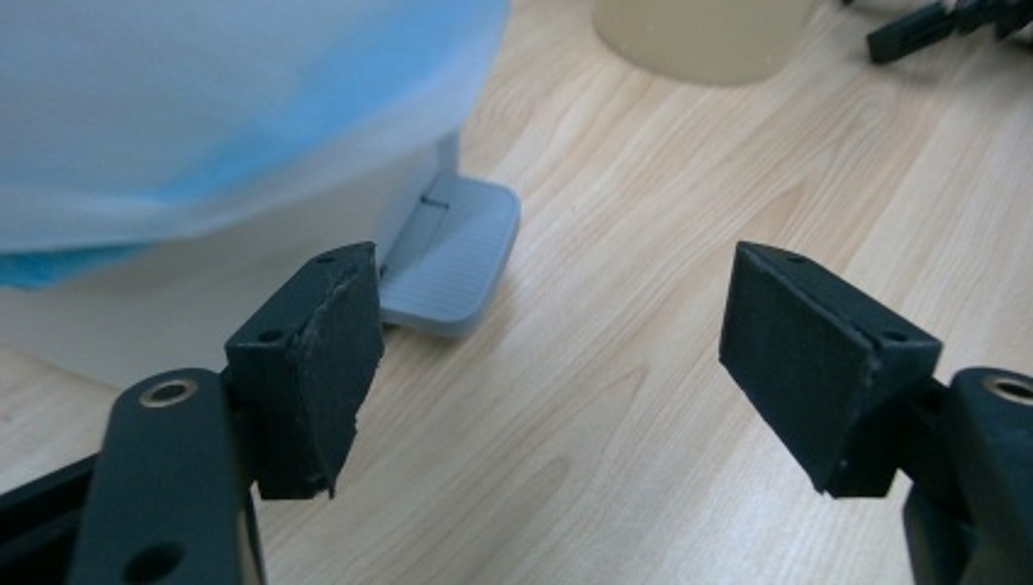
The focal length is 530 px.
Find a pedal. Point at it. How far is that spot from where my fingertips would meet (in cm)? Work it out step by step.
Where the fingertips would meet: pixel (564, 302), depth ≈ 11.2 cm
Pedal: pixel (451, 249), depth ≈ 19.5 cm
Ahead = object depth - fingertip depth = 19.5 - 11.2 = 8.3 cm
Right of the fingertips ≈ -3.4 cm
Down from the fingertips ≈ -1.8 cm
Straight-line distance = √(ahead² + right² + down²) = √(8.3² + (-3.4)² + (-1.8)²) = 9.1 cm
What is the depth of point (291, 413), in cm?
7.1
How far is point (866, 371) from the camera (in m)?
0.07
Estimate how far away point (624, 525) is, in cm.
17.6
